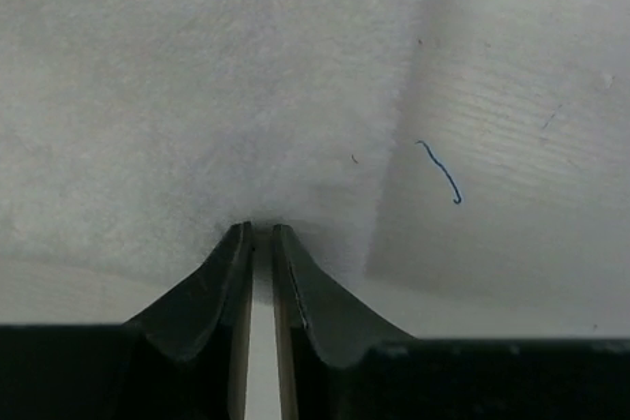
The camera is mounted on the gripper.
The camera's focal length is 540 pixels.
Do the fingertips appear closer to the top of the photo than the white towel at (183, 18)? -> no
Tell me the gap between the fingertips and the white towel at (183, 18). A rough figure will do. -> 6 cm
